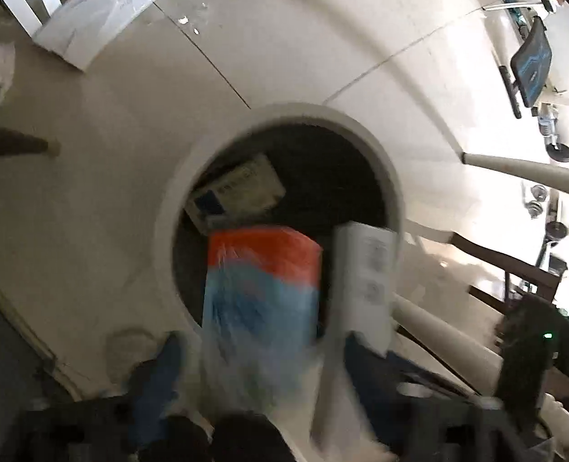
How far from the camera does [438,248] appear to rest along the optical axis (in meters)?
0.795

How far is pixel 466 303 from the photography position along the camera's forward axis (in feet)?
3.416

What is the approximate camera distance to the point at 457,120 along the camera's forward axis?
0.712m

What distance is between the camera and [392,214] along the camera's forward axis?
0.289 m

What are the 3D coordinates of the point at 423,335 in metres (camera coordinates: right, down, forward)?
(0.281, 0.198, 0.473)

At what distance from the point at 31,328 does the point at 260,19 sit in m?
0.727

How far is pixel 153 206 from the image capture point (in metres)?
0.411

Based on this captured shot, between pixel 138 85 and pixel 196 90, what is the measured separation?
9.8 centimetres

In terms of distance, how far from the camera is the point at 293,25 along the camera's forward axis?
43.5 cm

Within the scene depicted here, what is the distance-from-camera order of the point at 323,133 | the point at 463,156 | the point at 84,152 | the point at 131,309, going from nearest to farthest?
the point at 323,133, the point at 84,152, the point at 131,309, the point at 463,156

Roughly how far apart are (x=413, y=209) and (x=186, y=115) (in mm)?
598

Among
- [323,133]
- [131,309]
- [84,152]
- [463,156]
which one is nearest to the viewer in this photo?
[323,133]

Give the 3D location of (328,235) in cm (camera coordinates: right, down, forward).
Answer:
(5.9, 0.6, 36.8)

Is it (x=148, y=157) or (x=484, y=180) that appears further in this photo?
(x=484, y=180)

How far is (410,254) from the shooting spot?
73.0 centimetres

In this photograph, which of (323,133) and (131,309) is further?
(131,309)

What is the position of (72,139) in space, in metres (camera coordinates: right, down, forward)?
(-0.323, -0.154, 0.321)

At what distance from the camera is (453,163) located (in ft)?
2.437

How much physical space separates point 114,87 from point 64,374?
55.3cm

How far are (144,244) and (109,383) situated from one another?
32.2cm

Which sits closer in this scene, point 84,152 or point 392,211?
point 392,211

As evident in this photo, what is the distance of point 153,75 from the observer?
1.168ft

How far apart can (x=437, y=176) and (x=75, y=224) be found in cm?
87.7
